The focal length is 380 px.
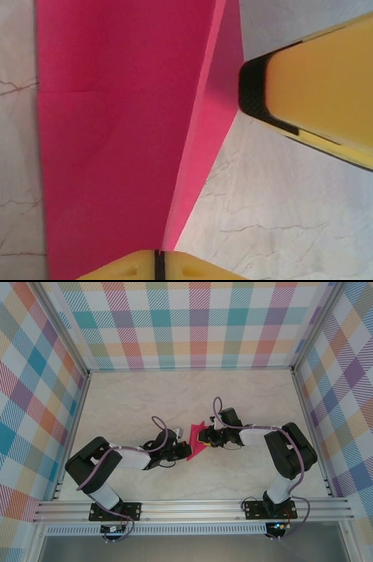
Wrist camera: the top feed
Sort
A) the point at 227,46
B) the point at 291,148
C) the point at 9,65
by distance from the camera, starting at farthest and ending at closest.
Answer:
the point at 291,148
the point at 227,46
the point at 9,65

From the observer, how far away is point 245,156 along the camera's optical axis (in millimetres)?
165

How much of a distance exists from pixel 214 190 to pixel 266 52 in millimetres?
72

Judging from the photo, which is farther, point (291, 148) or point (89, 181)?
point (291, 148)

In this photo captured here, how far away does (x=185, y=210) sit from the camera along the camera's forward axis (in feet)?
0.432

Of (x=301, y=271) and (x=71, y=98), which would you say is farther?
(x=301, y=271)

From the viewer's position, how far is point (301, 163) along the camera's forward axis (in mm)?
205

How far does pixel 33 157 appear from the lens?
9.3 centimetres

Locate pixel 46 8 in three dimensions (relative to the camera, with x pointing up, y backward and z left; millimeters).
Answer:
(33, -92, 35)

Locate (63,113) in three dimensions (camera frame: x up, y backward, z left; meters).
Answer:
(0.007, -0.093, 0.031)

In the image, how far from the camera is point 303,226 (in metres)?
0.207

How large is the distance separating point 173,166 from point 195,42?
32mm

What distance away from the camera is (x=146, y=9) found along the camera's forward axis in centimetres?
9.3

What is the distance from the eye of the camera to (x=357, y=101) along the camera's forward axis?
0.081 meters

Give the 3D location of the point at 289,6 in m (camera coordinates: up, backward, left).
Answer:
(0.069, -0.196, -0.052)

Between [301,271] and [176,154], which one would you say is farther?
[301,271]

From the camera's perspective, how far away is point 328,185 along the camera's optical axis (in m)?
0.230

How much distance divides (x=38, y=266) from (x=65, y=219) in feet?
0.047

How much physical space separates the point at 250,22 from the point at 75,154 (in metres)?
0.109

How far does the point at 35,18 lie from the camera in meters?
0.093

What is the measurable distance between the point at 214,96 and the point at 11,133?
0.076m

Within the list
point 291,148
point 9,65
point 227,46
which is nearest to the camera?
point 9,65

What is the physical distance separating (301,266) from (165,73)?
0.152 meters
